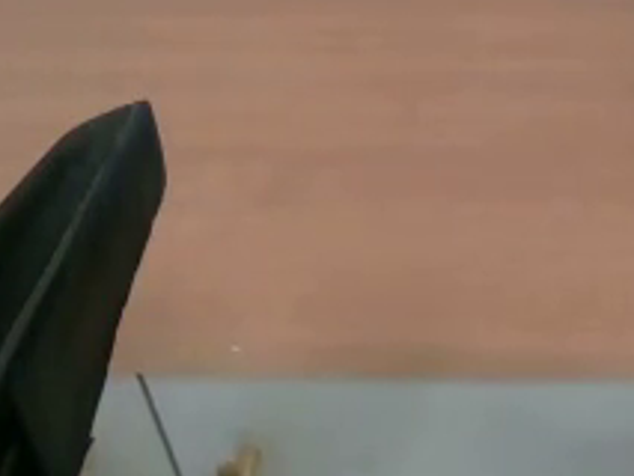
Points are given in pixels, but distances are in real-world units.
How far is point x=587, y=403 from point x=177, y=126? No need to be exact. -> 23 centimeters.
How far is point x=424, y=304 from point x=489, y=432? No need to be exact. -> 6 centimeters.
How far is point x=66, y=75 from point x=325, y=141? No need to be exact. -> 15 centimeters.
